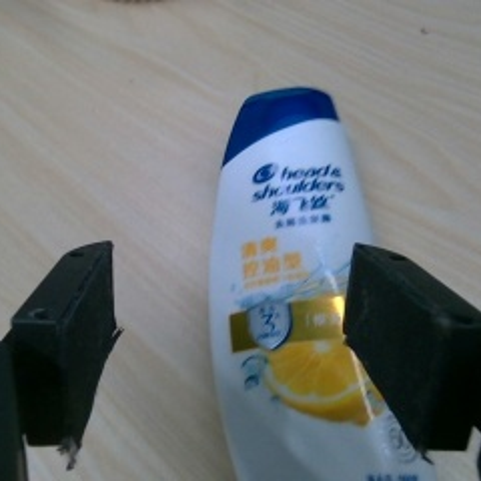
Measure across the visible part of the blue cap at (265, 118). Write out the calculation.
Real size: about 4.5 cm
Edges: (230, 133), (327, 94)
Apparent size = sqrt((327 - 230)^2 + (133 - 94)^2) = 105 px
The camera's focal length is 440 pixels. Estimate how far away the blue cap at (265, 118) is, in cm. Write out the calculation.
Depth = focal length * real size / apparent size = 440 * 4.5 / 105 = 18.9 cm
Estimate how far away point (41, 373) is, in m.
0.07
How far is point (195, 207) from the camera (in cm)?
20.0
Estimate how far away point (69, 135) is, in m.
0.23
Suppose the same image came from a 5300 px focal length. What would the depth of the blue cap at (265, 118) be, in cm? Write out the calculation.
Depth = focal length * real size / apparent size = 5300 * 4.5 / 105 = 227.1 cm
